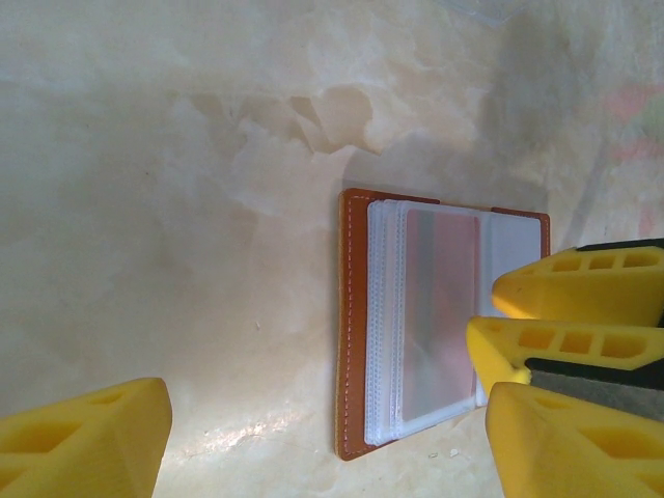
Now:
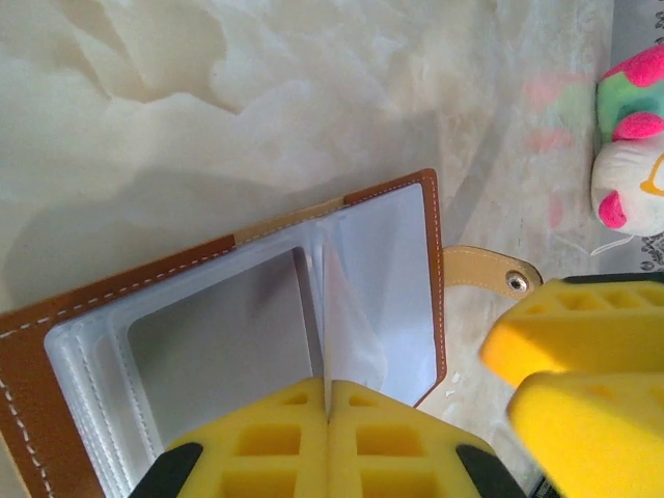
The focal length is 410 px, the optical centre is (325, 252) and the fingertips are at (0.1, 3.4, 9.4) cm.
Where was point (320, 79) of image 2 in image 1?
[430, 125]
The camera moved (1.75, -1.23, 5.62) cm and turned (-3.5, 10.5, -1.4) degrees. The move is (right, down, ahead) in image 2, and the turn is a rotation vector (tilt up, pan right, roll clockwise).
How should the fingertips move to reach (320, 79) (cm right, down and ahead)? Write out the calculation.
In image 1: (430, 125)
Lens distortion: small
Corrected for the turn = (430, 125) rotated by (3.5, -10.5, 1.4) degrees = (357, 103)
Parallax in x = 357 - 320 = 37 px
Pixels from centre = 357 - 325 = 32 px
Depth = (focal length * move right - pixels from centre * move ahead) / parallax = (410 * 1.75 - 32 * 5.62) / 37 = (717.5 - 179.84) / 37 = 537.66 / 37 = 14.5 cm
Right of the camera = (x - centre x) * depth / focal length = (320 - 325) * 14.5 / 410 = -0.2 cm
Down from the camera = (y - centre y) * depth / focal length = (79 - 252) * 14.5 / 410 = -6.1 cm
Offset = (right, down, depth) - fingertips = (-0.2, -6.1, 14.5) - (0.1, 3.4, 9.4) = (-0.3, -9.5, 5.1) cm
If I closed now, would that point be between the fingertips? no
